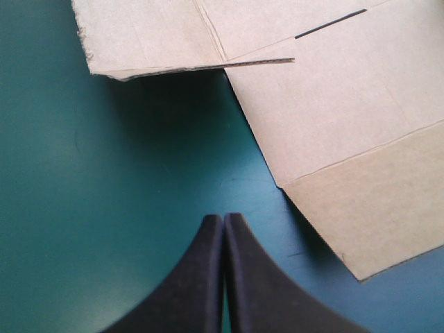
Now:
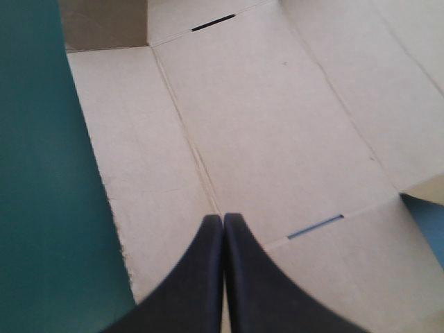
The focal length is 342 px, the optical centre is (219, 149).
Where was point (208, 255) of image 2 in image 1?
on the gripper
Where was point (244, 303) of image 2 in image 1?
on the gripper
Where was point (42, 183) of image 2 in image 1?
out of view
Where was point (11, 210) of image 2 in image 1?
out of view
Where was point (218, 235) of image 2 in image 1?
on the gripper
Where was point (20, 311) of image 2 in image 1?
out of view
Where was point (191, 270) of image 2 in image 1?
on the gripper
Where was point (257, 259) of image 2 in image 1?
on the gripper
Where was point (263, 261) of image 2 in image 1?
on the gripper
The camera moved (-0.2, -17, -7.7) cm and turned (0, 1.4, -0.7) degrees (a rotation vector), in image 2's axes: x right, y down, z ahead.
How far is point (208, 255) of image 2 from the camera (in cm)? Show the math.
Same point in image 1: it moves with the camera, so can't triangulate
Depth: about 8.8 cm
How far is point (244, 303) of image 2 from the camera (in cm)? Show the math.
Same point in image 1: it moves with the camera, so can't triangulate
Depth: about 6.8 cm
